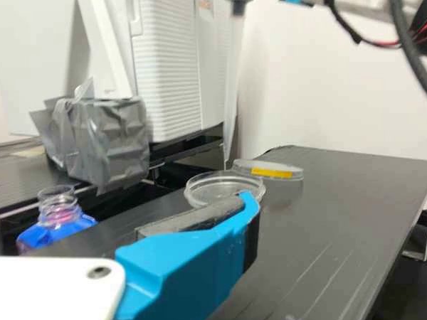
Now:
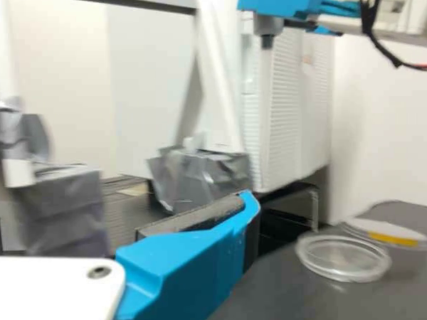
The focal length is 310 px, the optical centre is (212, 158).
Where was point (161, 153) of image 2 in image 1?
[47, 104]
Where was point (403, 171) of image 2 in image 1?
[300, 119]
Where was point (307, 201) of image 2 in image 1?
[216, 154]
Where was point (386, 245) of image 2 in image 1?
[266, 179]
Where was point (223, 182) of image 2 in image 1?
[110, 130]
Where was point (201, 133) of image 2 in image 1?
[89, 80]
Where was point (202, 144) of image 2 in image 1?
[90, 91]
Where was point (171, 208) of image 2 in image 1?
[62, 164]
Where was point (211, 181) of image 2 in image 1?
[98, 130]
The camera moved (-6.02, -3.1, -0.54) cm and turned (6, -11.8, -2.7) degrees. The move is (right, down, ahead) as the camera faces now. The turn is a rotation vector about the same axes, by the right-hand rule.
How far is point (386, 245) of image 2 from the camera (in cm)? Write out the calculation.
Match in image 1: (266, 179)
Lens distortion: small
With the camera's turn undone = (266, 179) rotated by (-6, 11.8, 2.7) degrees = (335, 219)
Parallax in x = 335 - 386 = -51 px
Pixels from centre = 335 - 212 = 123 px
Depth = (focal length * move right - pixels from centre * move ahead) / parallax = (310 * (-6.02) - 123 * (-0.54)) / (-51) = (-1866.2 - (-66.42)) / (-51) = -1799.78 / (-51) = 35.3 cm
